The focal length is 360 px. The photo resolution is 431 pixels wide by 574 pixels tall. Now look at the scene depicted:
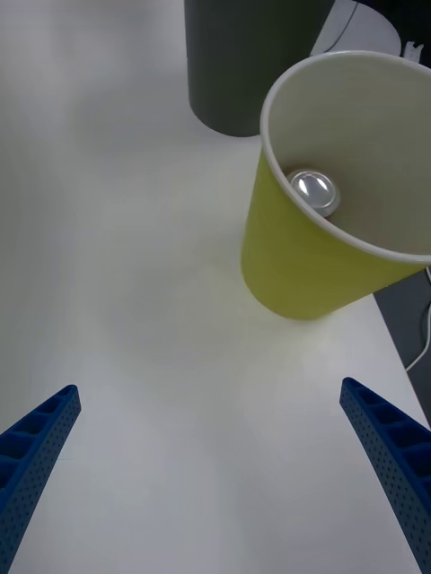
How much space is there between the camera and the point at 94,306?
0.434m

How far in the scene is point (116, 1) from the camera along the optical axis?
0.658 m

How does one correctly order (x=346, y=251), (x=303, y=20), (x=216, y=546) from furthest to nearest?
(x=303, y=20) > (x=216, y=546) > (x=346, y=251)

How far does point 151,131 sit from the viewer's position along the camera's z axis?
1.813 feet

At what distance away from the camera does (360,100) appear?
342 mm

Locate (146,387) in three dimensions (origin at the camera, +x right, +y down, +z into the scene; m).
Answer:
(-0.075, 0.113, 0.407)

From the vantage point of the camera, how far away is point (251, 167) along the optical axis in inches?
21.56

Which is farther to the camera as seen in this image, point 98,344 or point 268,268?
point 98,344

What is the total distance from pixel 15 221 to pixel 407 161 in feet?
1.547

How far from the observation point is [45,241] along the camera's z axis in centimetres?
45.5

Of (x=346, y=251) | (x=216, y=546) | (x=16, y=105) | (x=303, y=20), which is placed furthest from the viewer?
(x=16, y=105)

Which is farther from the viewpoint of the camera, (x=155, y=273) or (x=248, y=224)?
(x=155, y=273)

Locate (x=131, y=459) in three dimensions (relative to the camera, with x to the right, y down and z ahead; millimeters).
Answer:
(-86, 183, 377)

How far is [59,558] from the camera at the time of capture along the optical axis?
0.336 meters

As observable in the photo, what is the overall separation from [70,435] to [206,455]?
0.487 ft

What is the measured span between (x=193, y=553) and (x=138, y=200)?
430 millimetres

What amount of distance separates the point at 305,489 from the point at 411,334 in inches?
41.16

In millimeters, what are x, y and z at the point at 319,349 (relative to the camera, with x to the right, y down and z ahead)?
(136, 76, 448)

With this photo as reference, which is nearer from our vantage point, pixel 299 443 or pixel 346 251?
pixel 346 251

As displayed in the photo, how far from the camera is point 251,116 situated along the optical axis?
1.735 feet

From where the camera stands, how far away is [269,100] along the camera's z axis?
0.278 m

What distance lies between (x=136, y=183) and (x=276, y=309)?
0.270 m

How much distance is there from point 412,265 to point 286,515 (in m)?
0.296
